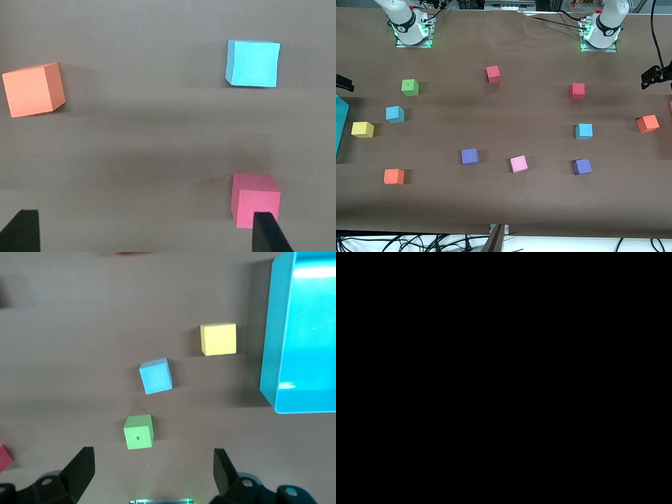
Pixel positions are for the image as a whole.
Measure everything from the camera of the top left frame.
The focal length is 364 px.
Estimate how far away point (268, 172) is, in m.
0.568
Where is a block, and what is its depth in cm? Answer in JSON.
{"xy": [253, 62], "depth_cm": 48.1}
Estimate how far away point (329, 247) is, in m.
0.587
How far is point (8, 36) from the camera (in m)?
0.541
